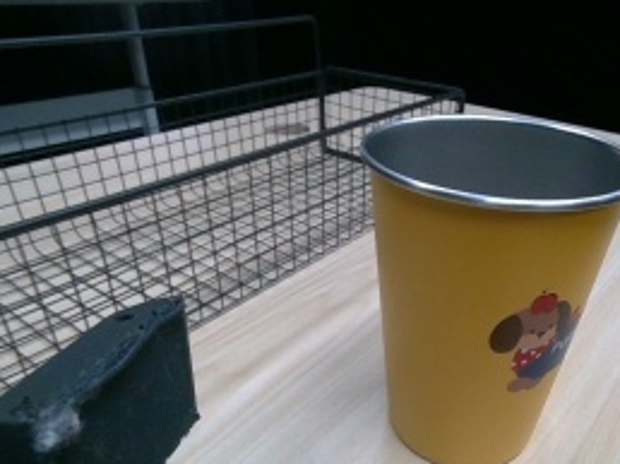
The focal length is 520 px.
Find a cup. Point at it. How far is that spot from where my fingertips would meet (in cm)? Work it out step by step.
Where the fingertips would meet: pixel (434, 316), depth ≈ 11.4 cm
Cup: pixel (489, 292), depth ≈ 14.3 cm
Ahead = object depth - fingertip depth = 14.3 - 11.4 = 2.9 cm
Right of the fingertips ≈ 1.8 cm
Down from the fingertips ≈ -0.5 cm
Straight-line distance = √(ahead² + right² + down²) = √(2.9² + 1.8² + (-0.5)²) = 3.4 cm
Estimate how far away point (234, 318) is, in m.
0.27
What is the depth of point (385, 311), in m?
0.18
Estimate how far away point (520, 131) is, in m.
0.20
